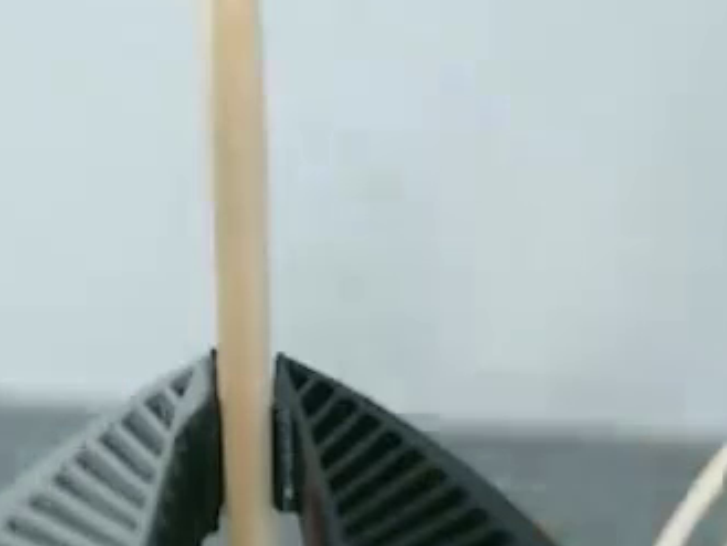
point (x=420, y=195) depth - 48.9 centimetres
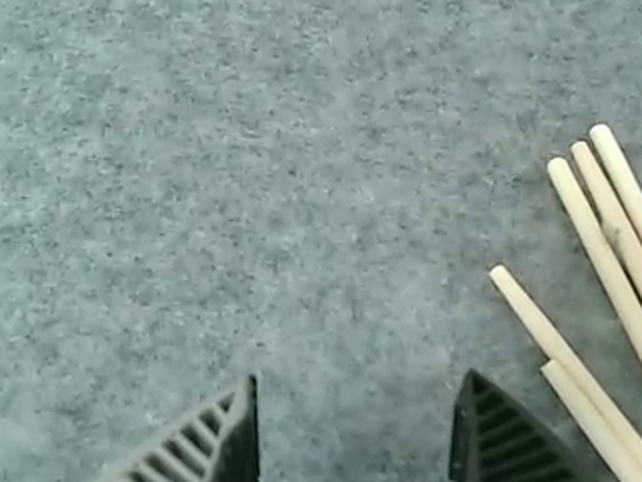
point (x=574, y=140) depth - 21.5 centimetres
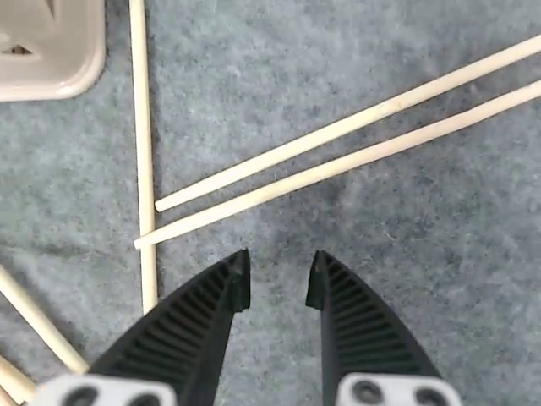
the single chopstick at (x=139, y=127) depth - 15.1 centimetres
